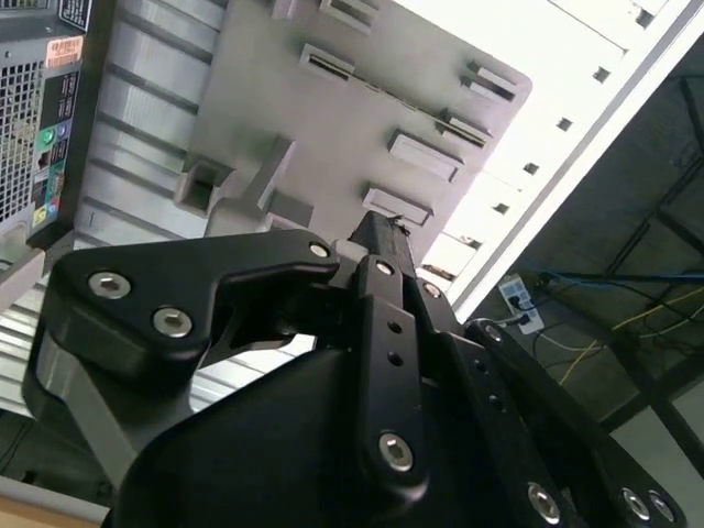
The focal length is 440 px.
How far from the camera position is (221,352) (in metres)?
0.098

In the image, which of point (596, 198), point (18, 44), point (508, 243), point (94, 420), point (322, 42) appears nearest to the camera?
point (94, 420)

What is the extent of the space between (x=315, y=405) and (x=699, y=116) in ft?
4.592

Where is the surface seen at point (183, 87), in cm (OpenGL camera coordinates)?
(-12.6, 13.2, -32.7)

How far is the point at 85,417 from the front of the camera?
2.74 inches

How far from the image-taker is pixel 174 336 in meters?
0.069

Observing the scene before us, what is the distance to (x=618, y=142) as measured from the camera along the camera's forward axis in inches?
44.70

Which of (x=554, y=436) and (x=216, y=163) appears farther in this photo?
(x=216, y=163)

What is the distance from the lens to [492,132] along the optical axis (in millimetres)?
328

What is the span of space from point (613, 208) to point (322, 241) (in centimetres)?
134.7

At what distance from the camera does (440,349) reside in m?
0.102

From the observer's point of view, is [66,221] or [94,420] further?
[66,221]

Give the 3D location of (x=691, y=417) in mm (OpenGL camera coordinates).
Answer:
(971, -444, -1226)

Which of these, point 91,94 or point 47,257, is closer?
point 91,94

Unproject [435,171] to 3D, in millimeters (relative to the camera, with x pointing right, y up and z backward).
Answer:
(66, 70, -338)

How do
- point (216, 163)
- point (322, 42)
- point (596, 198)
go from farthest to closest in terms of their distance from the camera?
point (596, 198) > point (216, 163) > point (322, 42)

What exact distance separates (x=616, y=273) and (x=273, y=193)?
129.5cm

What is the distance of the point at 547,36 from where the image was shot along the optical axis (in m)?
0.301

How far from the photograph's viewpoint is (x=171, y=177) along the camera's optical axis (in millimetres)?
365

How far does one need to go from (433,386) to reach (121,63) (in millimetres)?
340

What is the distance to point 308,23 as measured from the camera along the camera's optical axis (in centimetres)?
29.6

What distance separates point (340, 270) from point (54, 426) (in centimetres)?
7.1

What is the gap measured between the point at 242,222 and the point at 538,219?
26.3cm
